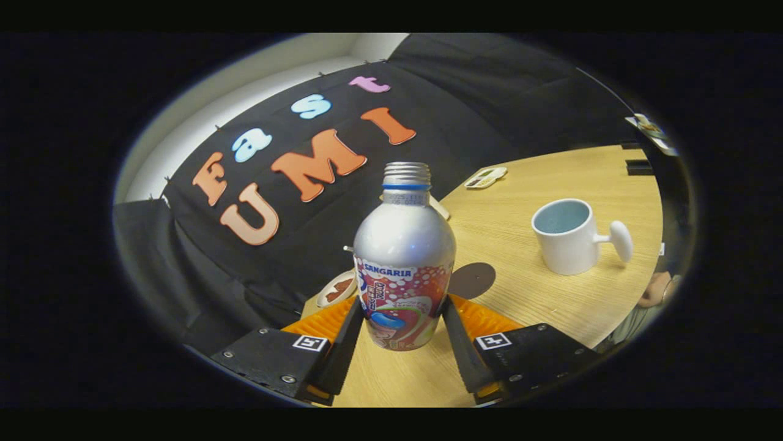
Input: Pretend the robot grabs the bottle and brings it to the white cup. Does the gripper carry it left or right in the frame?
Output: right
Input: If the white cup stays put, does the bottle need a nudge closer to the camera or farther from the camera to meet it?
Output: farther
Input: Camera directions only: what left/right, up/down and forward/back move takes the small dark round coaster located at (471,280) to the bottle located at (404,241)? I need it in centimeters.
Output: 10.4 cm left / 7.8 cm up / 16.6 cm back
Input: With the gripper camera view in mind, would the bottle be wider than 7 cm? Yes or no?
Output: no
